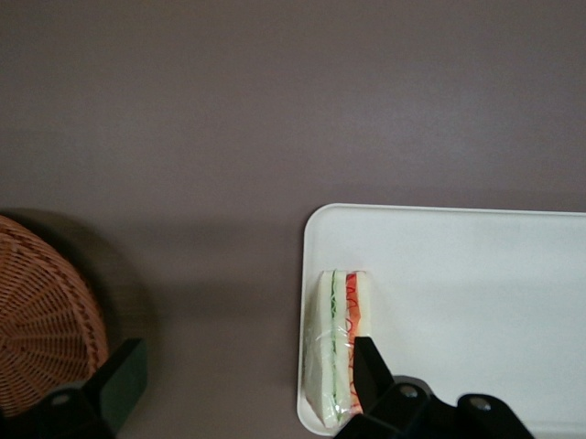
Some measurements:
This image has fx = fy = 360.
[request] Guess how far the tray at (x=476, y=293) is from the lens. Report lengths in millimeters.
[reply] Seen from the camera, the tray at (x=476, y=293) lies at a depth of 392 mm.
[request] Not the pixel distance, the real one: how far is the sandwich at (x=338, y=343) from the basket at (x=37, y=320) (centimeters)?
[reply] Measured point to point, the sandwich at (x=338, y=343) and the basket at (x=37, y=320) are 31.8 cm apart.
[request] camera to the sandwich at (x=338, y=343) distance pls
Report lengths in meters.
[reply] From the lens, the sandwich at (x=338, y=343) is about 0.340 m away.
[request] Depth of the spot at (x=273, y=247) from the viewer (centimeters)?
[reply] The spot at (x=273, y=247) is at a depth of 38.8 cm.
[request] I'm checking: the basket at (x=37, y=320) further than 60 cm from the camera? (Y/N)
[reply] N.
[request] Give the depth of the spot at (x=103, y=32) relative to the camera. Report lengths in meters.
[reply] The z-distance from the camera to the spot at (x=103, y=32) is 0.359 m.
